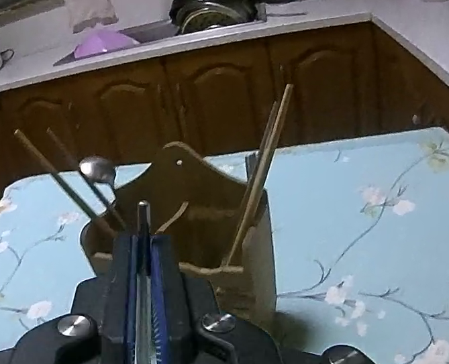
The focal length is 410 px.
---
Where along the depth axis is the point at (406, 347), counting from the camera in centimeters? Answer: Its depth is about 30.7 centimetres.
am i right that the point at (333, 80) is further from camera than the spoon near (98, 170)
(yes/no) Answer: Yes
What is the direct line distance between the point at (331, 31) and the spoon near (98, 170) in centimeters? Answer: Looks like 99.4 centimetres.
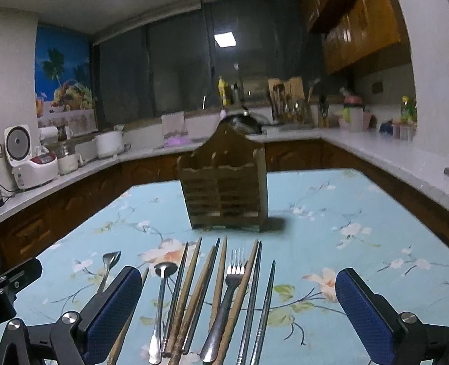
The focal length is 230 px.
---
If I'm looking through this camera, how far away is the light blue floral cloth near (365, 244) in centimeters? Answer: Around 27.4 centimetres.
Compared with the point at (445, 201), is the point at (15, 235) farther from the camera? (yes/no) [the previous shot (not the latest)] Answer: Yes
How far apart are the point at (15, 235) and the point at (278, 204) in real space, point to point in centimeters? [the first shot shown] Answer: Around 37.3 centimetres, point to point.
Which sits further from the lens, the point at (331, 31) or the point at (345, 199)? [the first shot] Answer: The point at (331, 31) is more distant.
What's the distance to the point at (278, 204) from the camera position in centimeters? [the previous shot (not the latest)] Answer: Close to 50.8 centimetres.
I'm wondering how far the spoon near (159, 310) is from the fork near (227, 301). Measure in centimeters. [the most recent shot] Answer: Best guess: 7.7 centimetres.
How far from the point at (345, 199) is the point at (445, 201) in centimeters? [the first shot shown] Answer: It's about 12.7 centimetres.
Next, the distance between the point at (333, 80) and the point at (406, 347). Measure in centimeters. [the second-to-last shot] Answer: They're about 102.0 centimetres apart.
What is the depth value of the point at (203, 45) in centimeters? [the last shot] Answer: Roughly 185.0 centimetres.
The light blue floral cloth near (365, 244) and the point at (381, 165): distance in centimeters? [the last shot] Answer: About 37.2 centimetres apart.
